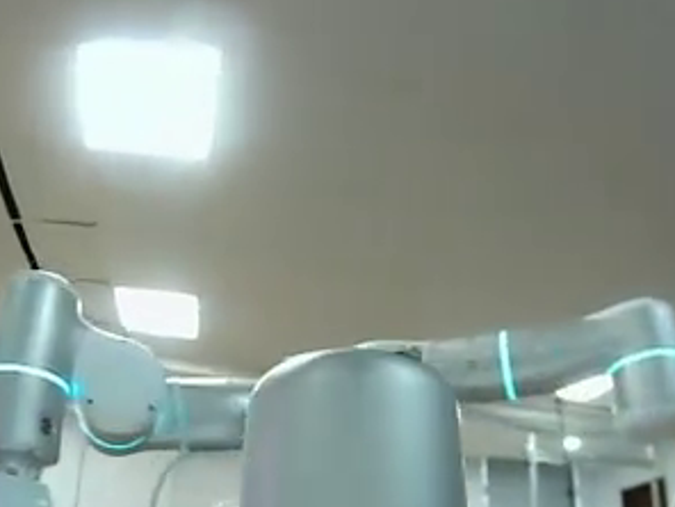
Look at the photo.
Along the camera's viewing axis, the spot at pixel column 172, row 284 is 10.0 ft out.
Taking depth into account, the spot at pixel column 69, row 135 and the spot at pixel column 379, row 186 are 5.0 ft apart.
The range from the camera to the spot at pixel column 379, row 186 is 7.7 ft.
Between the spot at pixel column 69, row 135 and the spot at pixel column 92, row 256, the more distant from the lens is the spot at pixel column 92, row 256.
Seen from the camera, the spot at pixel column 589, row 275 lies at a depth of 9.1 ft.
